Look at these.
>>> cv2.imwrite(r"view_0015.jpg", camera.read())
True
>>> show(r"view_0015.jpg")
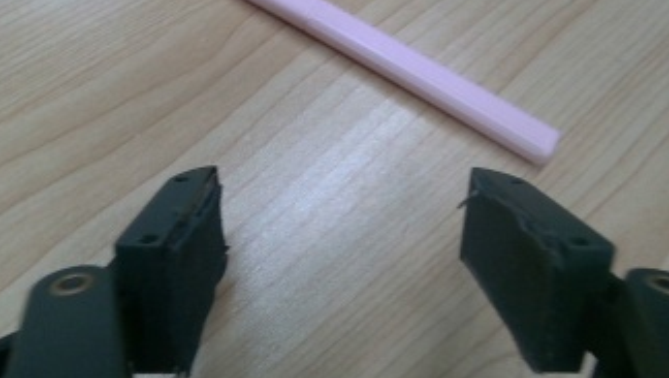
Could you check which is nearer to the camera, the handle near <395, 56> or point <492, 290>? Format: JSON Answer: {"answer": "point <492, 290>"}
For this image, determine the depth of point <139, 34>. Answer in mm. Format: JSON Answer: {"answer_mm": 142}
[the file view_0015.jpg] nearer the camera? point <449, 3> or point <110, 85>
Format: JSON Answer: {"answer": "point <110, 85>"}
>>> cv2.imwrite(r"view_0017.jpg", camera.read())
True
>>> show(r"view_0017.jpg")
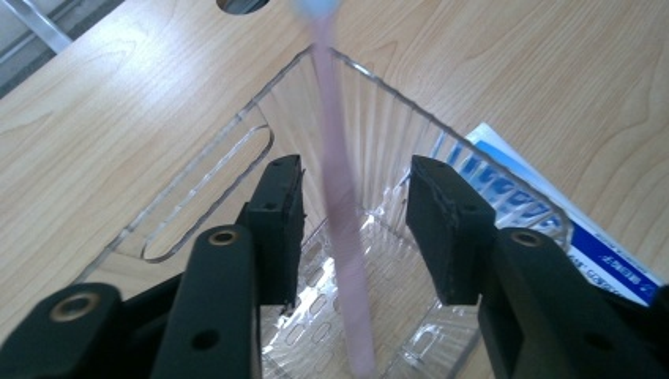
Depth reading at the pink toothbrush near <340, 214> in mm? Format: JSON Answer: {"answer_mm": 199}
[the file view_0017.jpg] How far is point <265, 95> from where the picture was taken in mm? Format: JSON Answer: {"answer_mm": 100}
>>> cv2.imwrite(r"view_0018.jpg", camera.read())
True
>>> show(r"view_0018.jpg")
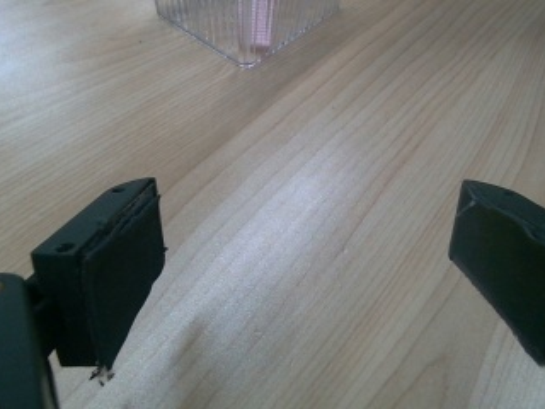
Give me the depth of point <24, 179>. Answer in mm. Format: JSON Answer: {"answer_mm": 164}
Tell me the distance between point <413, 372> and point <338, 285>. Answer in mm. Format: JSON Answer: {"answer_mm": 41}
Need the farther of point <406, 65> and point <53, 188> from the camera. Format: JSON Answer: {"answer": "point <406, 65>"}
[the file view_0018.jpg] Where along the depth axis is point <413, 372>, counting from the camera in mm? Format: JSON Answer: {"answer_mm": 131}
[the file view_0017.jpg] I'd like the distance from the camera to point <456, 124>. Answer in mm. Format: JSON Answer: {"answer_mm": 217}
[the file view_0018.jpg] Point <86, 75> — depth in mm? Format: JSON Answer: {"answer_mm": 200}
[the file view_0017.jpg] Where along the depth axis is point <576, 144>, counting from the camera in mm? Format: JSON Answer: {"answer_mm": 204}
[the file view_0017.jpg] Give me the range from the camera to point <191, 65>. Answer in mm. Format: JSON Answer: {"answer_mm": 255}
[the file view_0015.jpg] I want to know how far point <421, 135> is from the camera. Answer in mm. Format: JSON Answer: {"answer_mm": 138}
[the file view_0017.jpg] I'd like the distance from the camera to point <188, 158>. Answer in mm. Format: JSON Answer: {"answer_mm": 227}
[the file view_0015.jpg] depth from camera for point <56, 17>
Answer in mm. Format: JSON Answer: {"answer_mm": 141}
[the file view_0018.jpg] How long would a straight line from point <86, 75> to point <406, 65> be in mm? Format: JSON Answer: {"answer_mm": 186}
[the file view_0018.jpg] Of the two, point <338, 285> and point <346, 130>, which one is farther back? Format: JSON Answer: {"answer": "point <346, 130>"}
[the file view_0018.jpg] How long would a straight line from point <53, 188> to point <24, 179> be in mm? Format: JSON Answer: {"answer_mm": 14}
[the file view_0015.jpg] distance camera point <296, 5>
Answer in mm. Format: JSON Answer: {"answer_mm": 147}
